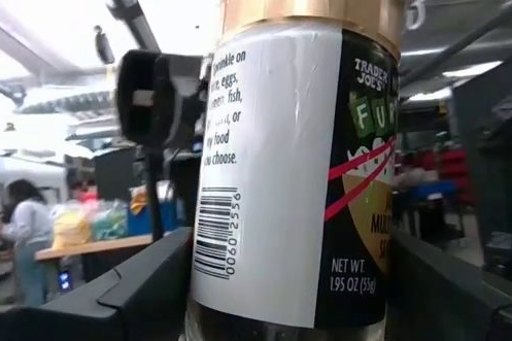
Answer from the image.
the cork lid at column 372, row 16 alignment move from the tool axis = Right 0.7 inches, up 2.6 inches.
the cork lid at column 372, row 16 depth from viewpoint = 3.2 inches.
